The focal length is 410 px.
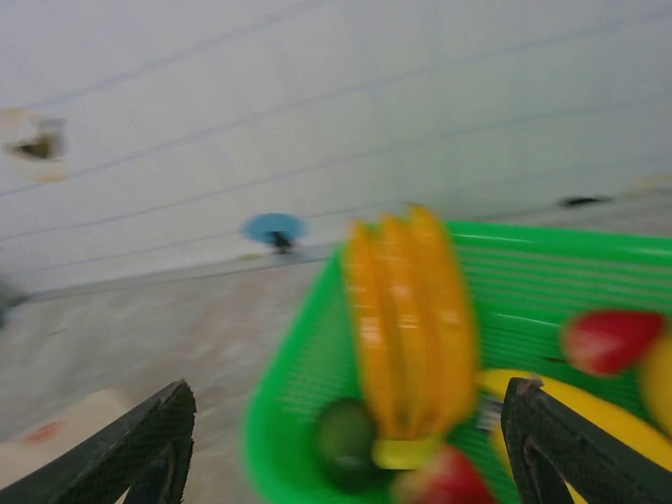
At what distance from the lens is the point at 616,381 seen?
330mm

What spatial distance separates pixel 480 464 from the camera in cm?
32.5

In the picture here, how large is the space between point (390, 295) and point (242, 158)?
248mm

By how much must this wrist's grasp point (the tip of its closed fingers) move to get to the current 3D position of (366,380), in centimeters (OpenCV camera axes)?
(2.3, 8.3, 28.3)

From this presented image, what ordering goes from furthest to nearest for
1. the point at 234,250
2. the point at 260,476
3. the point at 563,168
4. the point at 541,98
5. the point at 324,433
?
1. the point at 234,250
2. the point at 563,168
3. the point at 541,98
4. the point at 324,433
5. the point at 260,476

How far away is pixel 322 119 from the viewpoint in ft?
1.448

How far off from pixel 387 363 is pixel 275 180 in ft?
0.869

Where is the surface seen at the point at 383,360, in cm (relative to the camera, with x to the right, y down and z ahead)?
(4.0, 9.9, 37.8)

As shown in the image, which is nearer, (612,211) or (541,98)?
(541,98)

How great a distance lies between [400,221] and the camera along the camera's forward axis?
382mm

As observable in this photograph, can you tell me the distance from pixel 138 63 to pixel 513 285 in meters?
0.429

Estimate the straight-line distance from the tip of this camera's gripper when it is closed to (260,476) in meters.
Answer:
0.236

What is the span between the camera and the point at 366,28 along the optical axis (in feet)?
1.206

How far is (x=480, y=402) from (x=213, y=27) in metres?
0.418

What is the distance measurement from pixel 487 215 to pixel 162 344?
0.456m

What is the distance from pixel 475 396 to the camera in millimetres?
342

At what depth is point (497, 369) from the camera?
37.2cm

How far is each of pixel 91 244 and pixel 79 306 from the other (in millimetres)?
108

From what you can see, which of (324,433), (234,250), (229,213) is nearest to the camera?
(324,433)

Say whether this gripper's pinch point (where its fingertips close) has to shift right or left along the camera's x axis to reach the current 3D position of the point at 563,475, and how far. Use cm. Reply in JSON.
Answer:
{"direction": "right", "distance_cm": 3.6}

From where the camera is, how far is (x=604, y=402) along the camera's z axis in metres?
0.296

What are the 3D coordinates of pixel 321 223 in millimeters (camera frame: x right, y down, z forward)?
(-25, -40, 561)

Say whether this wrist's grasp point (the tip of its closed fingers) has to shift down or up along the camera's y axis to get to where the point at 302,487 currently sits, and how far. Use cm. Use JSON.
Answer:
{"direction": "down", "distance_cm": 13.1}

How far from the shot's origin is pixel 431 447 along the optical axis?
11.29 inches

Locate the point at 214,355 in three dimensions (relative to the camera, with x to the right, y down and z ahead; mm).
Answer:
(-153, 126, 501)

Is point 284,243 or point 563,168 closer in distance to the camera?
point 563,168

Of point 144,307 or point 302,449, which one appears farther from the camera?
point 144,307
